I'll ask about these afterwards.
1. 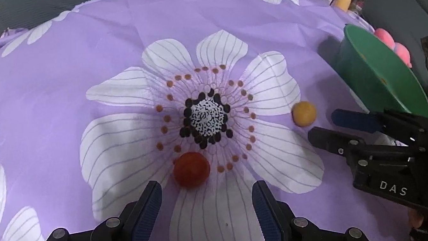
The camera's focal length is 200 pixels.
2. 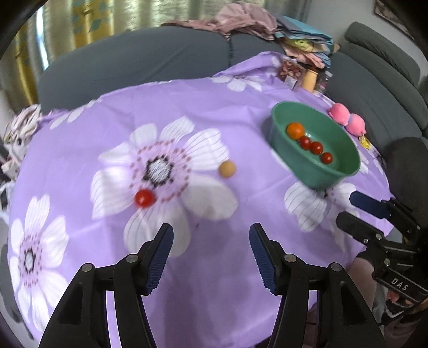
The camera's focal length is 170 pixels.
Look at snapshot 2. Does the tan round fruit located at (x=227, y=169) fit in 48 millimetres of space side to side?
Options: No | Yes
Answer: Yes
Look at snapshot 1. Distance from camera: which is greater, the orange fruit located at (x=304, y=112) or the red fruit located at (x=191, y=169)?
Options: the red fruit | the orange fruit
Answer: the orange fruit
